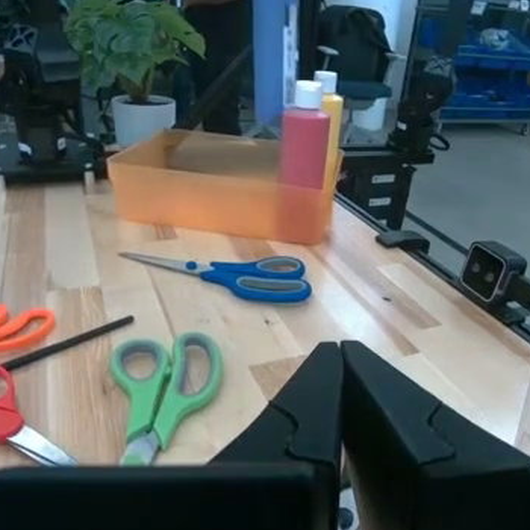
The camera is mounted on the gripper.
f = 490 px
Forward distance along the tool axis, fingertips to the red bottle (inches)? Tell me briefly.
About 16.2 in.

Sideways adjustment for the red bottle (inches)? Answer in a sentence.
It comes to 0.3 in left.

